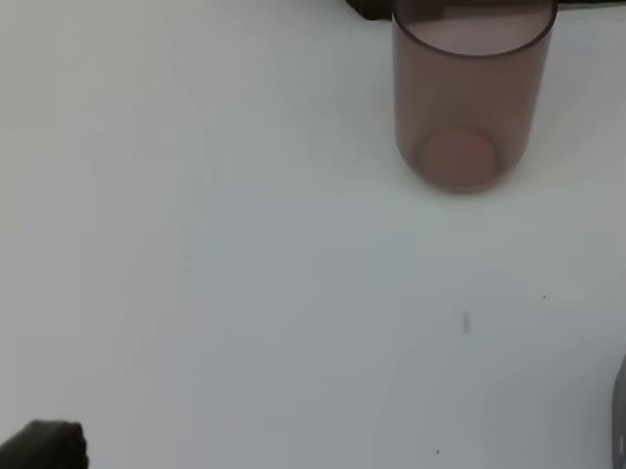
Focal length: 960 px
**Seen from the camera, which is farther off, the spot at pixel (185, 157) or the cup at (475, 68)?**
The spot at pixel (185, 157).

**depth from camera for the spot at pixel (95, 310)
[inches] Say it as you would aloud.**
Sixteen inches.

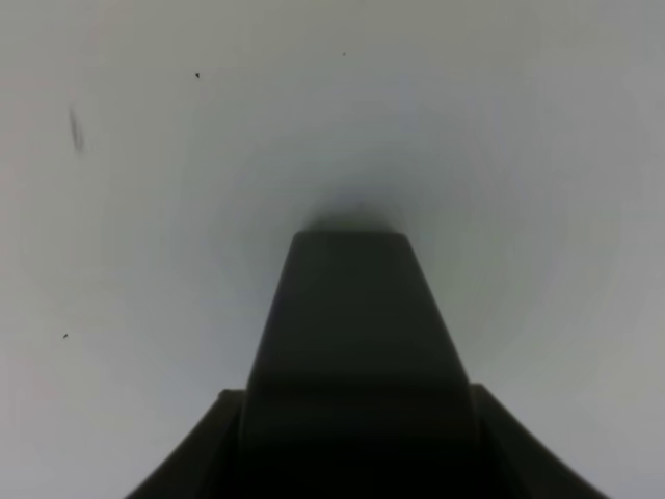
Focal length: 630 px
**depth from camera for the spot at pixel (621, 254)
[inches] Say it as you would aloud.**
Eight inches.

